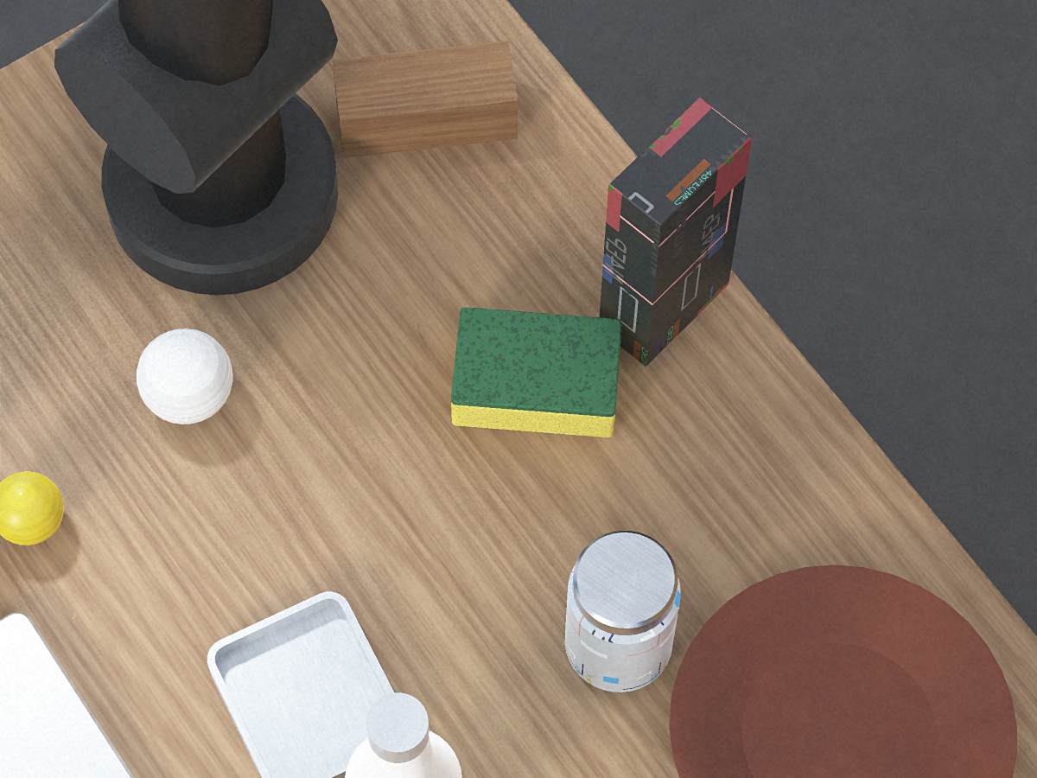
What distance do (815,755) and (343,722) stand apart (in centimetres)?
26.8

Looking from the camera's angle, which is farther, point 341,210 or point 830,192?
point 830,192

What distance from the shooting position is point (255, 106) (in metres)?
1.52

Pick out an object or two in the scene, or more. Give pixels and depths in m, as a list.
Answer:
- jar [621,611]: 1.461 m
- tray [300,687]: 1.548 m

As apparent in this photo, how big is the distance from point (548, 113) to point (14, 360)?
36.9 cm

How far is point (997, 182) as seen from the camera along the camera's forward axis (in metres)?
2.51

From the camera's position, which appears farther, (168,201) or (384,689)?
(168,201)

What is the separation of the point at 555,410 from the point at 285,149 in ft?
0.79

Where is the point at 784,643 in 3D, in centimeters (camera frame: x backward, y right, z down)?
(-155.7, 15.3, 14.6)

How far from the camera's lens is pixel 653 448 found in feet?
5.31

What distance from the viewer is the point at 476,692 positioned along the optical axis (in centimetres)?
155.0

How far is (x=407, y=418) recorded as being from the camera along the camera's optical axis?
1625mm

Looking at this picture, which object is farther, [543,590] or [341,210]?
[341,210]

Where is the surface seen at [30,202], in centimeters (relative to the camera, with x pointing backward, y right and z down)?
(-168.8, -30.4, -11.6)

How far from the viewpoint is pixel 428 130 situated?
1686mm

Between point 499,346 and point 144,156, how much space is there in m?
0.24

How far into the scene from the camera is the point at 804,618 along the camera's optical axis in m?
1.56

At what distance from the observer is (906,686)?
1.55 m
